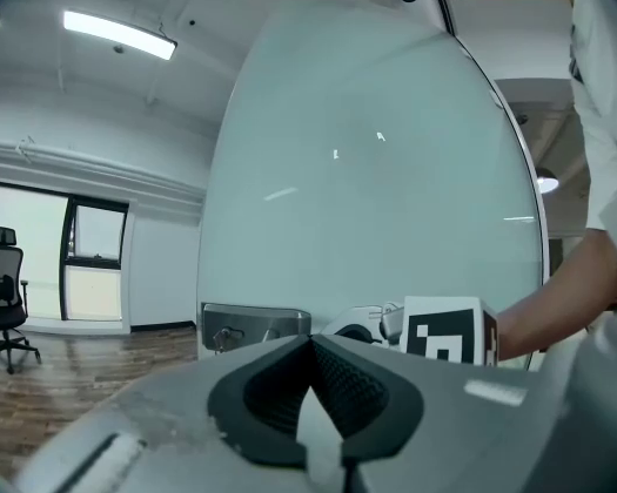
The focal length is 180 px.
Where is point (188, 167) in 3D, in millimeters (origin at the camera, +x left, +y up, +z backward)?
(1679, 1117, -2063)

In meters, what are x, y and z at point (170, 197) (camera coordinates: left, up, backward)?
(1.871, 0.663, -1.991)

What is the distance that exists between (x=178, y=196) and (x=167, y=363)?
81.22 inches

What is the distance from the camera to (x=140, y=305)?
64.75 inches

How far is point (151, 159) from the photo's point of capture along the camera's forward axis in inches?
65.94

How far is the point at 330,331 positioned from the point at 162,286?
2593 millimetres

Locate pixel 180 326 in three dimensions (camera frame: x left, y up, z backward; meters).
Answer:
(1.762, -1.132, -2.006)

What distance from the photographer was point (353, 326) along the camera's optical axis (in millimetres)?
211

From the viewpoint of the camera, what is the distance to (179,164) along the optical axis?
6.440 ft

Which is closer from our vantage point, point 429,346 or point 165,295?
point 429,346

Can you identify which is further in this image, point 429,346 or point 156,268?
point 156,268

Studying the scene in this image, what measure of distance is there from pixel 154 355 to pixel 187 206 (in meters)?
1.93

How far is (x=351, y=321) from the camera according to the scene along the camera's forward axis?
0.21 m

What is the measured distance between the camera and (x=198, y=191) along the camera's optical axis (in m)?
2.14

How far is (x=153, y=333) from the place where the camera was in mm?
1653

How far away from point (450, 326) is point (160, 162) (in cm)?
289.5

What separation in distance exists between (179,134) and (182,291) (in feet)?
7.42

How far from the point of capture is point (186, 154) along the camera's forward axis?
6.656 ft

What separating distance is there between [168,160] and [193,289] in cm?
183.9

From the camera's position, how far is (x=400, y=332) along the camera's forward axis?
153 mm
